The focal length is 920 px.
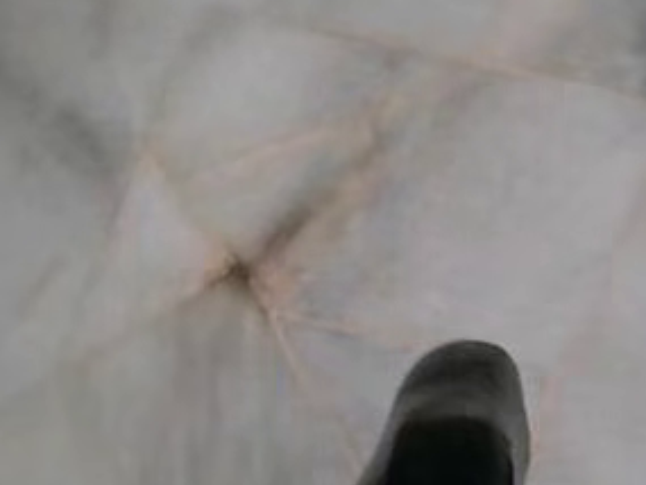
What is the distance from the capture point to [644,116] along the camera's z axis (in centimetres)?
69.1

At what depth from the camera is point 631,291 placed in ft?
2.142

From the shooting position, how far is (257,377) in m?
0.730

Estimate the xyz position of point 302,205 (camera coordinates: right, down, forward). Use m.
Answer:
(-0.015, -0.030, 0.762)

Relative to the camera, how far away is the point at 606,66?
0.714 metres

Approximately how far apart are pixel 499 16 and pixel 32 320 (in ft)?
1.553

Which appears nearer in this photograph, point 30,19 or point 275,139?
point 275,139

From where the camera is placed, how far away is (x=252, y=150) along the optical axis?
0.795 m

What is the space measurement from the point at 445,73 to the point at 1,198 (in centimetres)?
42.1

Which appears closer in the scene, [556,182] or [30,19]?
[556,182]

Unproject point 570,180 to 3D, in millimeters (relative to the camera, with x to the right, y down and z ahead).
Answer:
(192, -49, 695)

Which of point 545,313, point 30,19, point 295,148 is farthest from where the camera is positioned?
point 30,19

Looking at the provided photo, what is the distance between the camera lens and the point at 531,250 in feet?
2.255

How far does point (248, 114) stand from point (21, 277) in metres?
0.246

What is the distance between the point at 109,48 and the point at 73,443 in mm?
362

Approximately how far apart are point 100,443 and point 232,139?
275 mm

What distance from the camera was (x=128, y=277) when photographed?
0.799m

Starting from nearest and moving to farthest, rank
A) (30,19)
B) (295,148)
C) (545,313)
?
1. (545,313)
2. (295,148)
3. (30,19)

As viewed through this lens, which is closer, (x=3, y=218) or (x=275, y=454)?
(x=275, y=454)

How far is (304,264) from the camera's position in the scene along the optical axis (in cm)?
74.5

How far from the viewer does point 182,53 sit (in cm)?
85.6

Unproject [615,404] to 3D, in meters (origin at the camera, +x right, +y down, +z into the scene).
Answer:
(0.212, 0.117, 0.633)

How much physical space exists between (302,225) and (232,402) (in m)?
0.153
